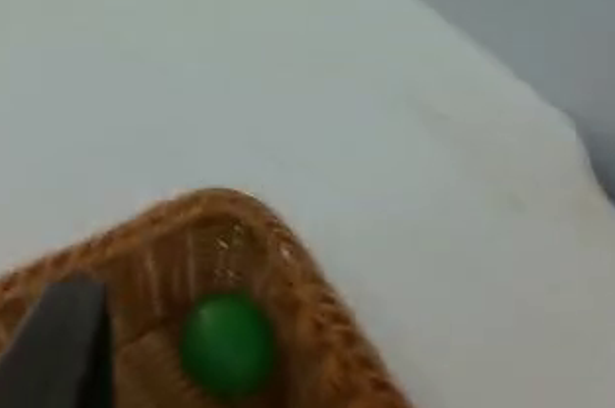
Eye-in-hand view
The real-world width of the ball is close to 44 millimetres.
The camera's distance to the ball comes out to 529 millimetres.
